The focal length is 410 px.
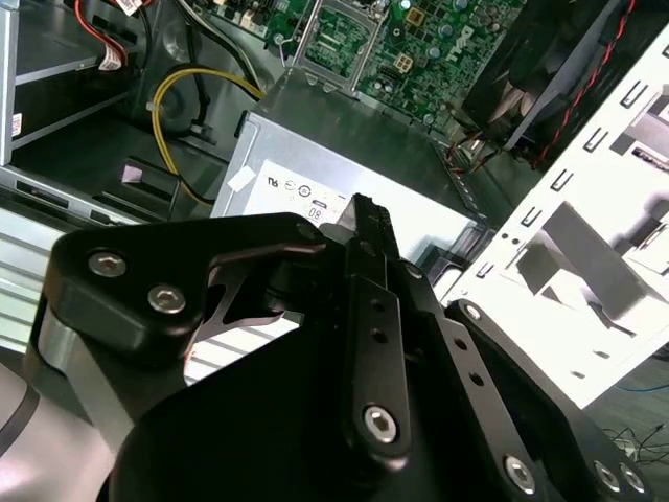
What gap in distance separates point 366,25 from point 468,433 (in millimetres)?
299

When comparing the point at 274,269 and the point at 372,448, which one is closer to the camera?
the point at 372,448

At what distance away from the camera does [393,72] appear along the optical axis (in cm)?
31.1

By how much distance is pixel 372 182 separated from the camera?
0.706ft

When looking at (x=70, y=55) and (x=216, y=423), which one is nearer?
(x=216, y=423)

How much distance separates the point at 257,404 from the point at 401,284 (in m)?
0.056

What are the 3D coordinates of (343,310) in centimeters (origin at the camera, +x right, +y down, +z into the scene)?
(0.2, 1.3, 9.0)

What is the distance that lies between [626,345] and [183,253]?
558 mm

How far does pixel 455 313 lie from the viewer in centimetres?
11.4

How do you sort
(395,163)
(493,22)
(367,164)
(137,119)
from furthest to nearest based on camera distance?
(137,119)
(493,22)
(395,163)
(367,164)

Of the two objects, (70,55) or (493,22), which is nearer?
(70,55)

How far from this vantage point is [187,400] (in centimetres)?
6.4

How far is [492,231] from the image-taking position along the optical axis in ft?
0.727

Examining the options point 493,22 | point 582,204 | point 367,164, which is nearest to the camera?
point 367,164

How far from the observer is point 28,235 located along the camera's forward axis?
0.225 meters

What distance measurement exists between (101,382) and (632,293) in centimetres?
31.2

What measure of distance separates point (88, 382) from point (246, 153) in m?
0.156

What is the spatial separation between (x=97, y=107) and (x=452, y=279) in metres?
0.271

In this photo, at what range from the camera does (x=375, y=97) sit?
0.327 m

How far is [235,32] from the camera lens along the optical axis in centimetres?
31.1

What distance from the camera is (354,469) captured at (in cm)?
5.8

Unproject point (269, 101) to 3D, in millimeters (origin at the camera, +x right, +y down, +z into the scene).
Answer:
(-35, -80, 225)

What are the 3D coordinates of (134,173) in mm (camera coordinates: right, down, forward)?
(-107, -41, 222)
